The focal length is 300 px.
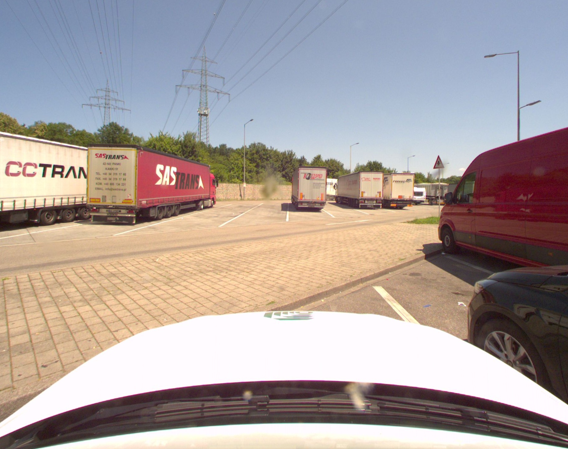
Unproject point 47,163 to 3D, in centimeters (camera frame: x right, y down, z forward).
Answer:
(-1125, -286, 1413)

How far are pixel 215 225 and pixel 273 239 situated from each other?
6694 mm

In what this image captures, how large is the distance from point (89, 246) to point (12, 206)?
6388 millimetres

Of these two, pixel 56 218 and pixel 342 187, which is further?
pixel 342 187

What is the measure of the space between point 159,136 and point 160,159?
28792 millimetres

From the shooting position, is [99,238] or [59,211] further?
[59,211]

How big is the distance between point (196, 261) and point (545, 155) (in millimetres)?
6585

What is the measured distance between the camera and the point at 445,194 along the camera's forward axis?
7.61 metres

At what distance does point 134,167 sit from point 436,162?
15931 millimetres

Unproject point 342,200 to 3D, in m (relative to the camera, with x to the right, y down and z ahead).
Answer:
(8.22, -3.39, 42.51)

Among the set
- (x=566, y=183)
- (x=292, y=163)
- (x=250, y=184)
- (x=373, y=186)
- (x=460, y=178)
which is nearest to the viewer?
(x=566, y=183)

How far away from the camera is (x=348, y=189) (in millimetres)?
37387

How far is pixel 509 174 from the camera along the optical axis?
18.3 ft

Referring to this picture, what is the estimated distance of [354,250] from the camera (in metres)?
7.97

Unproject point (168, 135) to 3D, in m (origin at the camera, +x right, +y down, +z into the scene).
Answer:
(-17.01, -12.93, 43.45)

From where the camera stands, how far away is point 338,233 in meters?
11.2

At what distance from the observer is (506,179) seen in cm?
566

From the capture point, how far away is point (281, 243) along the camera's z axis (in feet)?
29.3

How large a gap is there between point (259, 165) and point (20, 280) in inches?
2024

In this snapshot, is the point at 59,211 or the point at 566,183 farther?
the point at 59,211

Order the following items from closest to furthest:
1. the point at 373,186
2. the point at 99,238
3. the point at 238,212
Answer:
1. the point at 99,238
2. the point at 238,212
3. the point at 373,186

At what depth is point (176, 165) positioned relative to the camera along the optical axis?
1979 cm

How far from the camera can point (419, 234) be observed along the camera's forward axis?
11038mm
